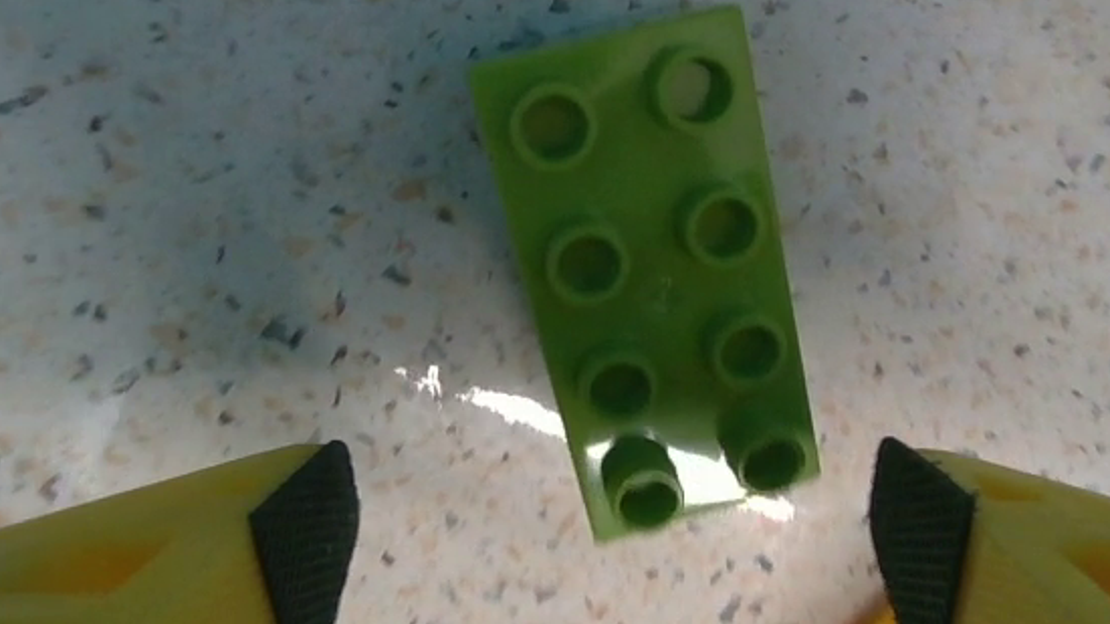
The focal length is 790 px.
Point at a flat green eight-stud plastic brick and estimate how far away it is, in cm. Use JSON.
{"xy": [644, 289], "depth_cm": 9.4}
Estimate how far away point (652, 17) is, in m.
0.104
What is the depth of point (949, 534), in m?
0.074
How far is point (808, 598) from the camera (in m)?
0.133
